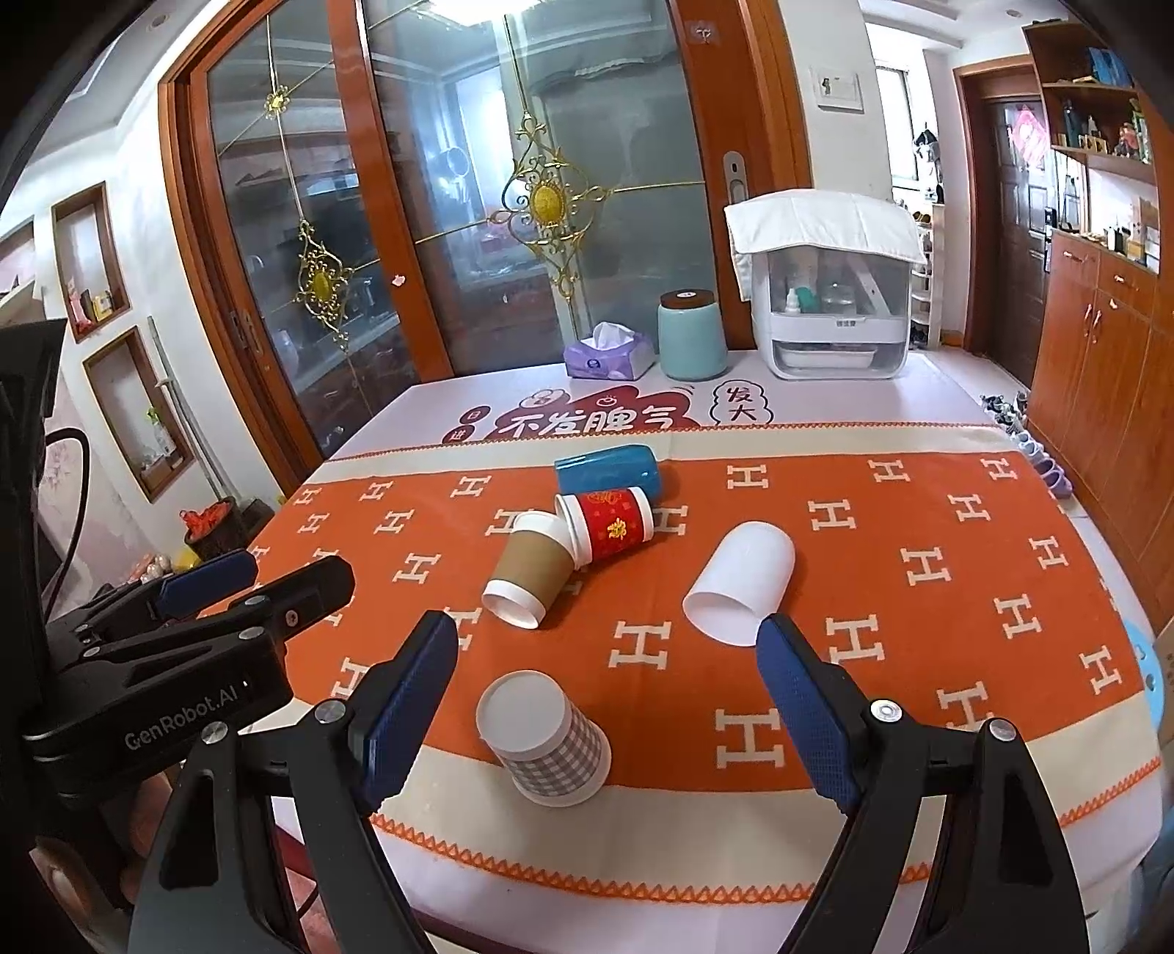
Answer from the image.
To protect a centred gripper from the white storage box near (825,263), on which side should a bumper pad go, right or left?
Right.

Does `assert z(the white cup near (739,588)) <= z(the purple tissue pack)` pass, with z the distance along the camera's optical axis?
Yes.

